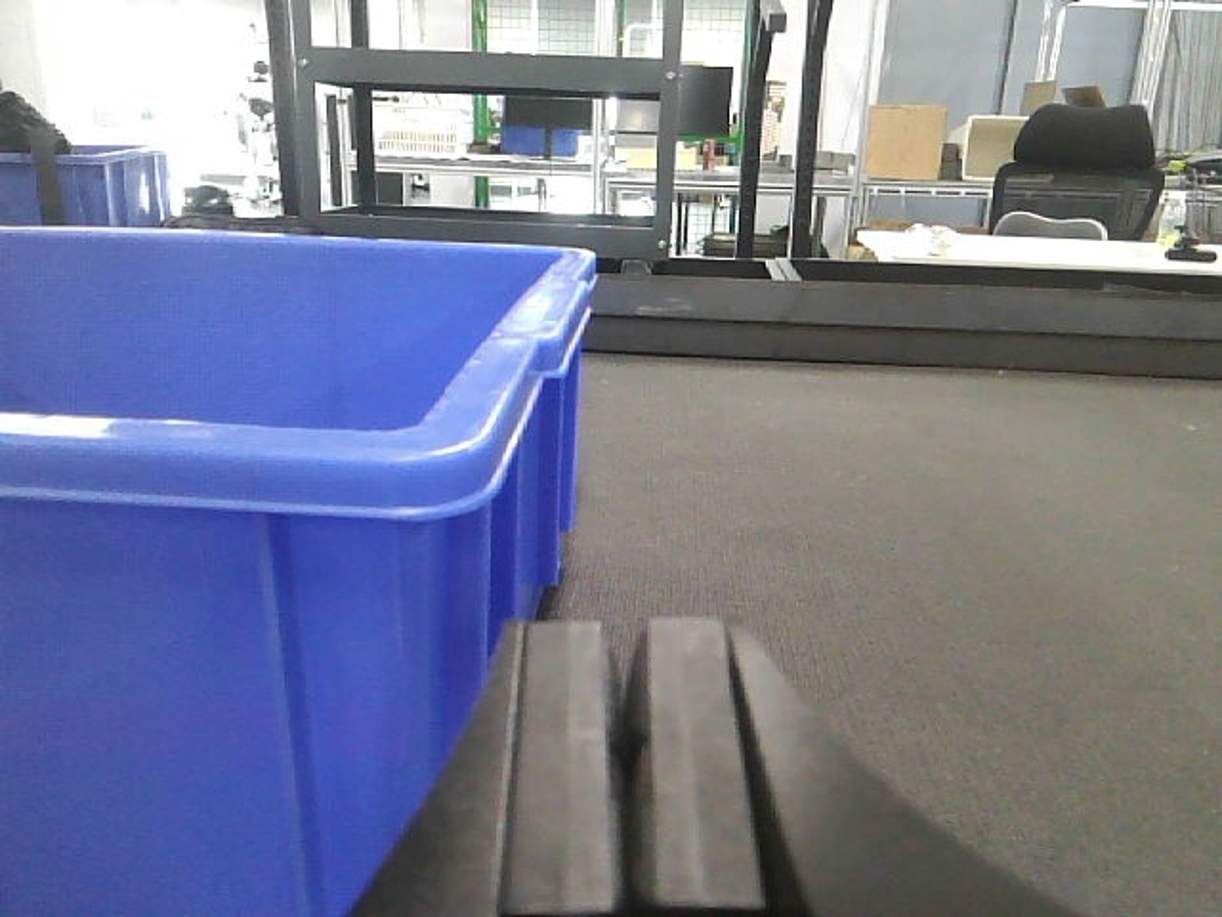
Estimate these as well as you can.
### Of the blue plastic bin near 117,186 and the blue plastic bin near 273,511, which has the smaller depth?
The blue plastic bin near 273,511 is closer.

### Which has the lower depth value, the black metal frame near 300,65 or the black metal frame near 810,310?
The black metal frame near 810,310 is closest.

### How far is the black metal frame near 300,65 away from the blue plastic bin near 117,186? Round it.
About 37 centimeters, straight-line.

